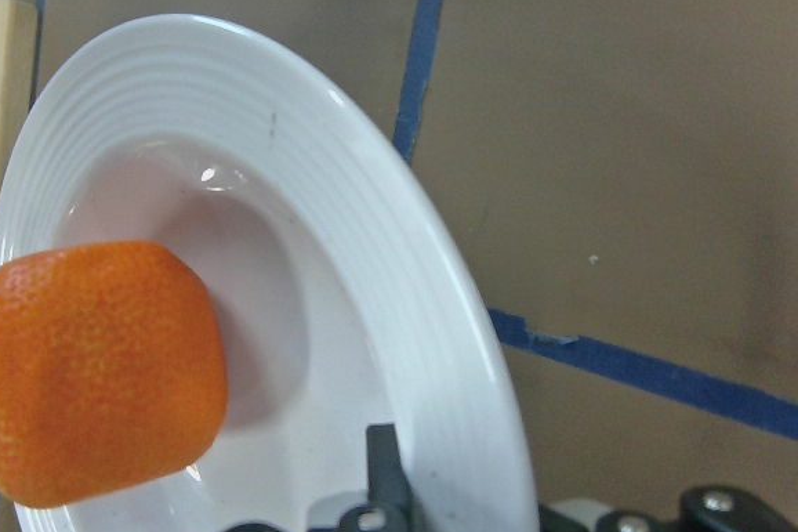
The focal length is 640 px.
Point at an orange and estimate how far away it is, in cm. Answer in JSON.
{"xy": [90, 355], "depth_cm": 16.6}
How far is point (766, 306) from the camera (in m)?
0.163
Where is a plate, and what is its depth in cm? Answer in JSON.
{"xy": [185, 134], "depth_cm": 16.3}
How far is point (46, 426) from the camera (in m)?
0.157
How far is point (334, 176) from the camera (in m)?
0.132
